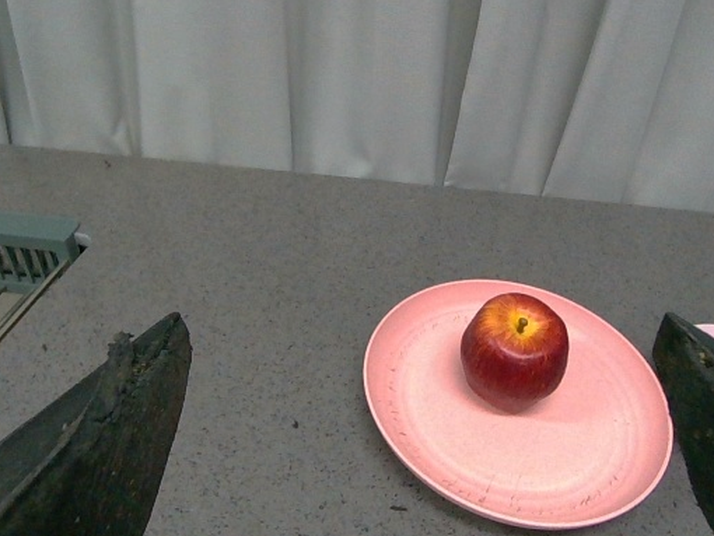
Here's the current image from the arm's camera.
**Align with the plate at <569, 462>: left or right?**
Right

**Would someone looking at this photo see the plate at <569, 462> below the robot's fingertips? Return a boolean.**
True

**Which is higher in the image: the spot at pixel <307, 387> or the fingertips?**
The fingertips

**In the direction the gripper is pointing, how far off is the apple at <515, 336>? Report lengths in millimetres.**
Around 228 millimetres

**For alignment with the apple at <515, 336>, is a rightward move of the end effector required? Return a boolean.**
True

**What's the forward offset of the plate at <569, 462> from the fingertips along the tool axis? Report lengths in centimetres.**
Around 18.1 centimetres

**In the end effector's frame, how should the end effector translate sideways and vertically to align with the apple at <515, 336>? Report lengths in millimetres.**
Right 98 millimetres, down 198 millimetres

